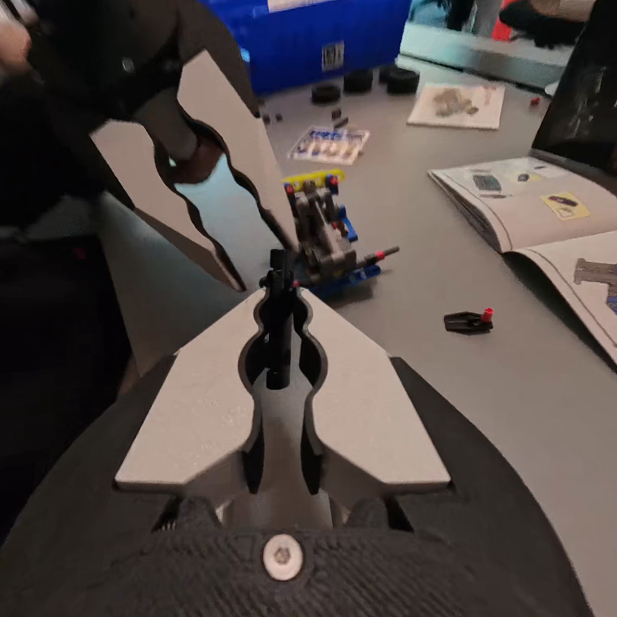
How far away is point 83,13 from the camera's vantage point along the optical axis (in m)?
0.153

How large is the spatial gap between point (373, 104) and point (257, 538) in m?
0.567

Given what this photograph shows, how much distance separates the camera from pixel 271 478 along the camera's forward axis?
6.68 inches

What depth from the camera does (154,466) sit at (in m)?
0.063

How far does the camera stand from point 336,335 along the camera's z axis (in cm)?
10.3

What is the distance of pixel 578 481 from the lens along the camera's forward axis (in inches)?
6.66

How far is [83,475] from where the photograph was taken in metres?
0.060

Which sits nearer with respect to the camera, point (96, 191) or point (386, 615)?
point (386, 615)

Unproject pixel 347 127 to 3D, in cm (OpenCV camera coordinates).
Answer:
(4.9, -23.6, 45.7)

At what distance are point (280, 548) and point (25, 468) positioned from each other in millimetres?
201

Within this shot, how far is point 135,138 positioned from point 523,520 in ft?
0.638

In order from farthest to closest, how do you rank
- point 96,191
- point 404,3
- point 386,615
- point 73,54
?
point 404,3, point 96,191, point 73,54, point 386,615

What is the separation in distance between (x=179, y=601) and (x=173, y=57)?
0.206 m

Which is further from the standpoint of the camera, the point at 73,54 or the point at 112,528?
the point at 73,54

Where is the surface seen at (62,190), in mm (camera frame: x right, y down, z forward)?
(-228, -109, 301)

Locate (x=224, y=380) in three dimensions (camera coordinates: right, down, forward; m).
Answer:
(-0.021, 0.018, 0.084)

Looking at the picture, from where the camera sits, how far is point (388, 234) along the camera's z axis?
301 mm

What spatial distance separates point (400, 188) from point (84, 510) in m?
0.359

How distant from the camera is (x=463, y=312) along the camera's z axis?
0.234 metres

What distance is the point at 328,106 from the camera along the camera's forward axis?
0.507 meters

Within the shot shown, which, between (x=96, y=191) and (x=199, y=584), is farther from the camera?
(x=96, y=191)

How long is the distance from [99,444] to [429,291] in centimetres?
23.3

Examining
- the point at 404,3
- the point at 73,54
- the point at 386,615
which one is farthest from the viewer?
the point at 404,3
